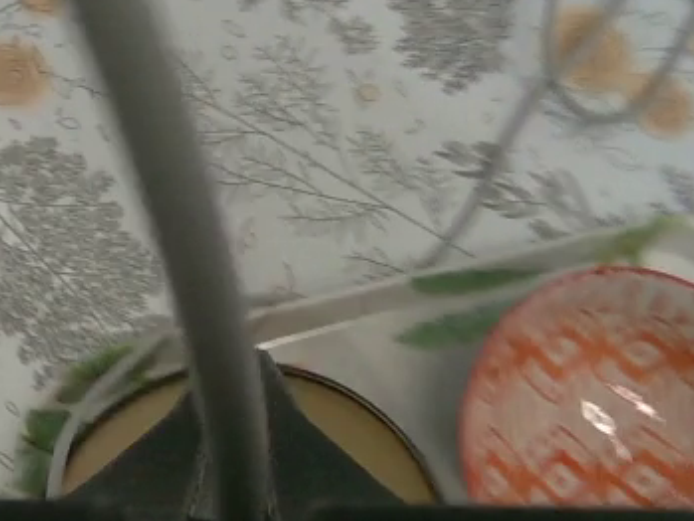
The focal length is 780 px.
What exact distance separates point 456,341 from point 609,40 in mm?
156

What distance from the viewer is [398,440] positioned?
24.3 centimetres

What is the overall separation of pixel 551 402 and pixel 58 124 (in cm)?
22.6

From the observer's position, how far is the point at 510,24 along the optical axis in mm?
359

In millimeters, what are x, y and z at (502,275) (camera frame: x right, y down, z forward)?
(62, 6, 330)

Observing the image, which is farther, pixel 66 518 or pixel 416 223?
pixel 416 223

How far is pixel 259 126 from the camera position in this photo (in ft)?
1.077

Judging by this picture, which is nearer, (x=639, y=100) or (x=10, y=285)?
(x=10, y=285)

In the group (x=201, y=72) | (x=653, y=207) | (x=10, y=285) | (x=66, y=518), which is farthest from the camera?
(x=653, y=207)

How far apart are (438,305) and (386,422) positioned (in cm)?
9.0

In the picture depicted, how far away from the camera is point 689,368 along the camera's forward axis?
0.302 meters

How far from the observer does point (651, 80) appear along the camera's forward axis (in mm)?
365

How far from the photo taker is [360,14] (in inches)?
13.65

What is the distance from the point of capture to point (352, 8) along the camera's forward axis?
347mm

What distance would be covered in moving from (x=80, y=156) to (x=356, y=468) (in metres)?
0.259

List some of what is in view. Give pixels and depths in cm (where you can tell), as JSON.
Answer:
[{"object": "cable", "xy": [142, 120]}, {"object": "red-patterned bowl", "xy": [633, 408], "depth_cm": 31.3}]

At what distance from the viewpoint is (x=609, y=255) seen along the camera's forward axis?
13.23 inches

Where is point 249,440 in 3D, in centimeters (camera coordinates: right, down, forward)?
(-1.2, 2.2, 9.4)
